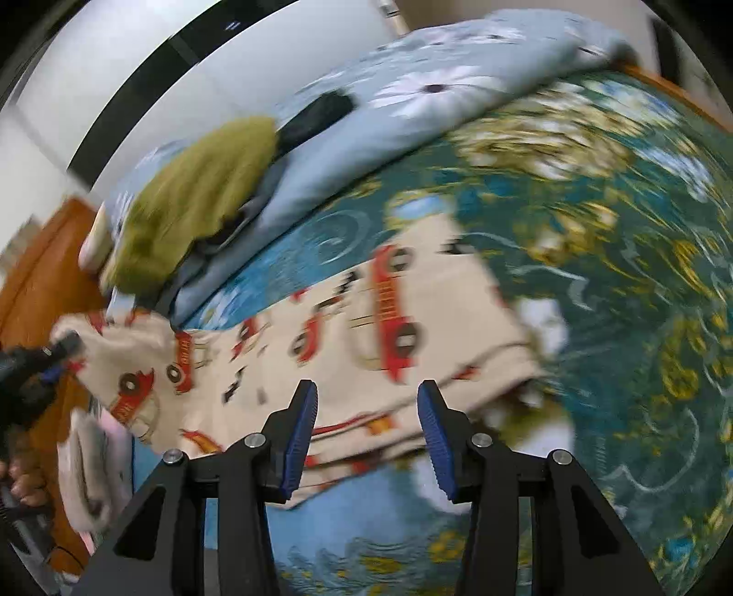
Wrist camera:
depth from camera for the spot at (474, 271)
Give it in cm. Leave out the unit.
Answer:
17.5
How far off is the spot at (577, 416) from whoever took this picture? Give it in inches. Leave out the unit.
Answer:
4.5
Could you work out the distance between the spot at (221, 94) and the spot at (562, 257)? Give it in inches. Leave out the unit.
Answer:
68.6
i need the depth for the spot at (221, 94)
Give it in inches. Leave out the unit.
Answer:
41.6
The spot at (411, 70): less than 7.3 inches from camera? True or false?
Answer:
False.
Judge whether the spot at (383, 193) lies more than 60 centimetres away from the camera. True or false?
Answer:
False.
